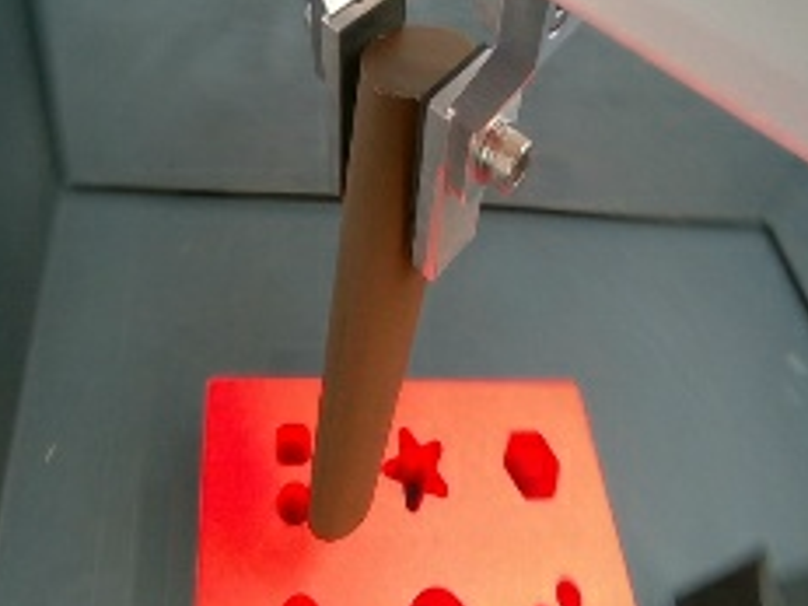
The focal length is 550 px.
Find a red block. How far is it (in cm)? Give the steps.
Position in the image: (487, 597)
Edges: (197, 567), (624, 567)
Span in the image = 624 - 197 = 427 px
Actual span ≈ 22.8 cm
Distance from the camera = focal length × actual span / span in the image = 550 × 22.8 / 427 = 29.4 cm
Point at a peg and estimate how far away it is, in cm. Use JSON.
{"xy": [365, 299], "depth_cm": 14.2}
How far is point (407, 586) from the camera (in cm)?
27.6
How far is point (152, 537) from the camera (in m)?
0.31
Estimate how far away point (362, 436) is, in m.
0.18
